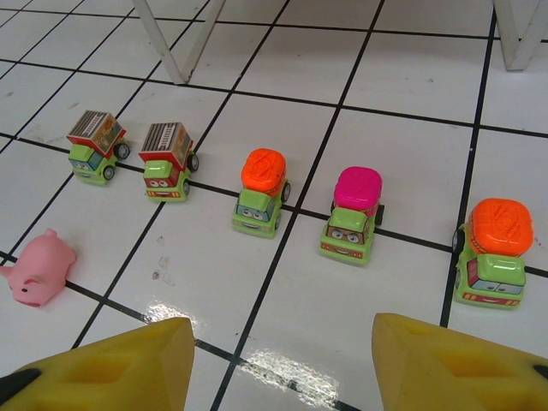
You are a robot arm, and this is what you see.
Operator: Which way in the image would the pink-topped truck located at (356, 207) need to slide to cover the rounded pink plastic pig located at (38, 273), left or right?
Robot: Left
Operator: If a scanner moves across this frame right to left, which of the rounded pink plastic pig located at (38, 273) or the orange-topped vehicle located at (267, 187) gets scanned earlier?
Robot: The orange-topped vehicle
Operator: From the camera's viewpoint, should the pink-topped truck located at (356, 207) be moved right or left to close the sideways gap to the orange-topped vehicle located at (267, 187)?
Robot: Left
